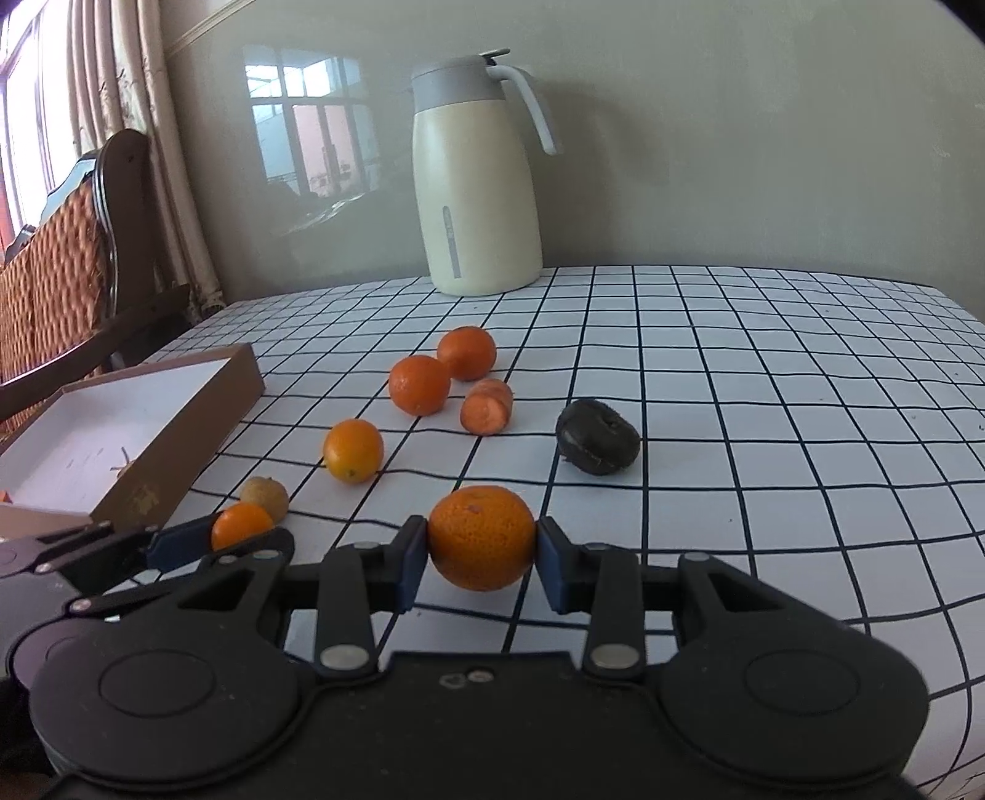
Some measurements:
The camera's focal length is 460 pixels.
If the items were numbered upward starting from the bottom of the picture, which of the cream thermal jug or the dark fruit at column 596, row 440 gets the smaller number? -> the dark fruit
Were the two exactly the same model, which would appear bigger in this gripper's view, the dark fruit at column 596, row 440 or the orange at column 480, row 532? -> the orange
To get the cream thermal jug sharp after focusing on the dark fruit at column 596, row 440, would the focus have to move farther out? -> yes
